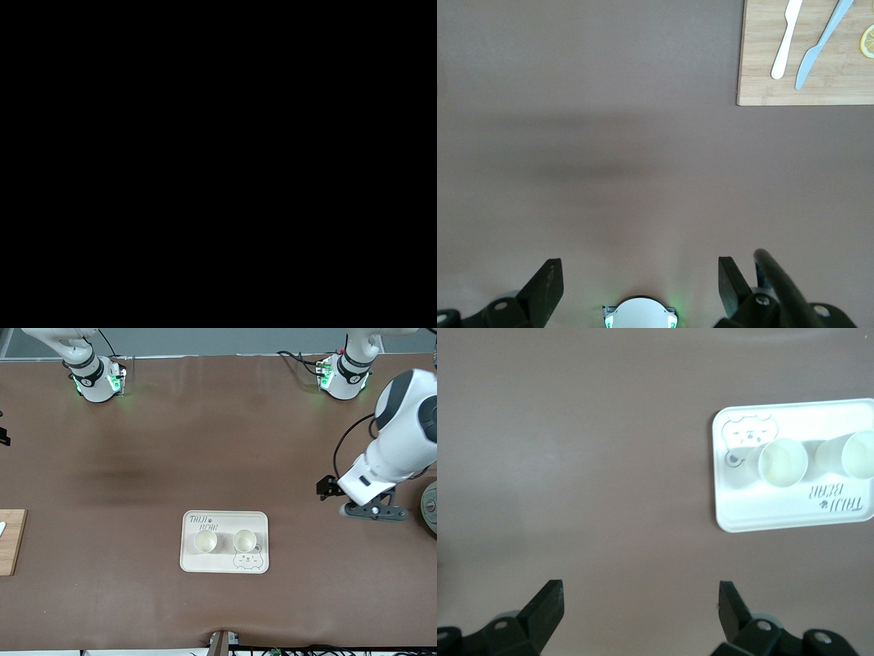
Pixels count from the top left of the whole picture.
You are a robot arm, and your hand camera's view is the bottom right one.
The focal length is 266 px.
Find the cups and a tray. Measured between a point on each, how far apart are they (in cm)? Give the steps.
Cups: at (784, 462), depth ≈ 46.7 cm
Tray: at (730, 512), depth ≈ 48.4 cm
Gap across the image ≈ 12.8 cm
Depth gap = 48.4 - 46.7 = 1.7 cm
Distance = √(gap across the image² + depth gap²) = √(12.8² + 1.7²) = 12.9 cm
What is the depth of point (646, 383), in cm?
45.3
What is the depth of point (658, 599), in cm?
50.2
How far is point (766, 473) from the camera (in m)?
0.477
